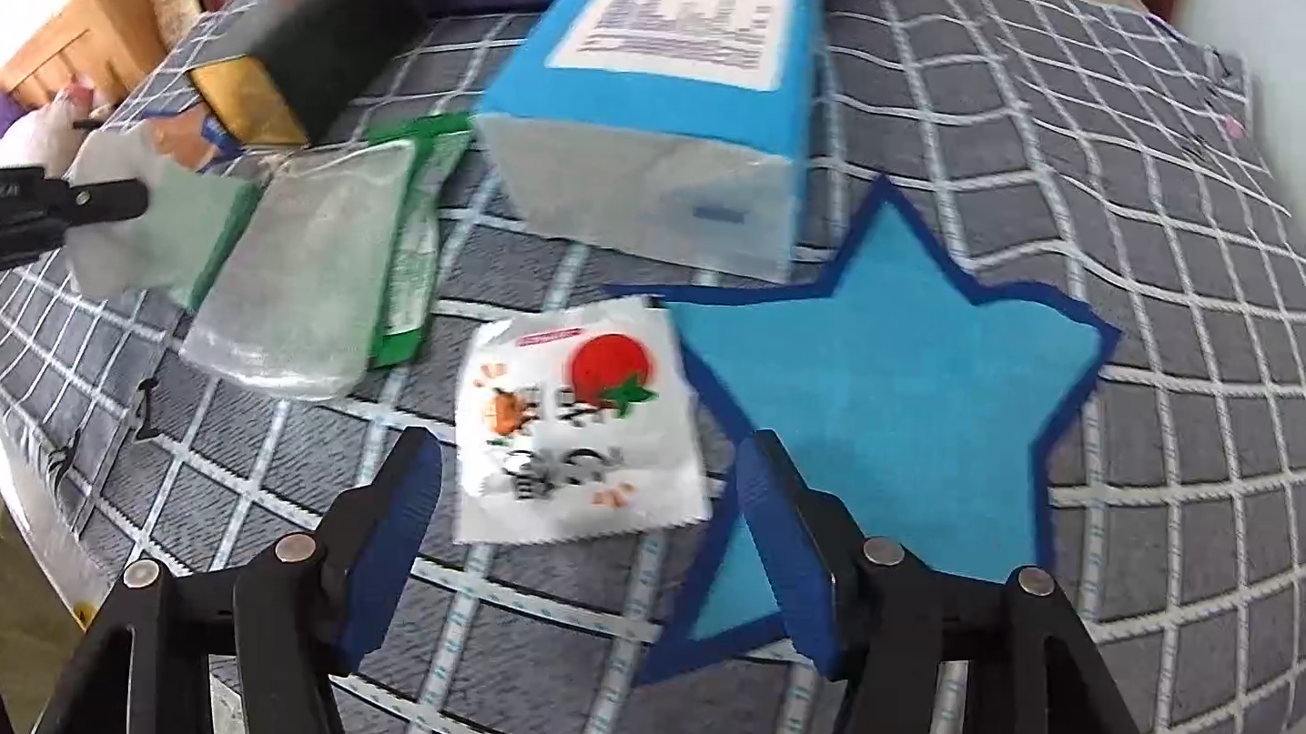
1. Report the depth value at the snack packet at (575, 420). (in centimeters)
14.6 centimeters
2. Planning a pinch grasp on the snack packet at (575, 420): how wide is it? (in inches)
2.6 inches
